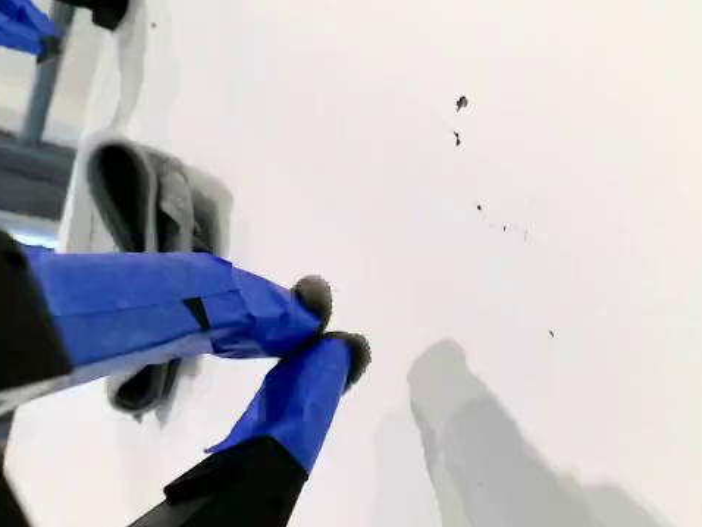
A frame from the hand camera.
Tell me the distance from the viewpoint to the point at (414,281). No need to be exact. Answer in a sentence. I'd estimate 16cm.
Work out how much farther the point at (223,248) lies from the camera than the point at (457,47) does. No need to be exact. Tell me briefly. Roughly 9cm farther from the camera.
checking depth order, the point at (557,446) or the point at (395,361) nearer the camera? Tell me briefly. the point at (557,446)
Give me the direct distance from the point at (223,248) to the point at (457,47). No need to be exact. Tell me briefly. Best guess: 13cm.
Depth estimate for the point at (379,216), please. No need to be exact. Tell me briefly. Around 17cm.
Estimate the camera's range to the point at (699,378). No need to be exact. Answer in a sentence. I'd estimate 10cm.
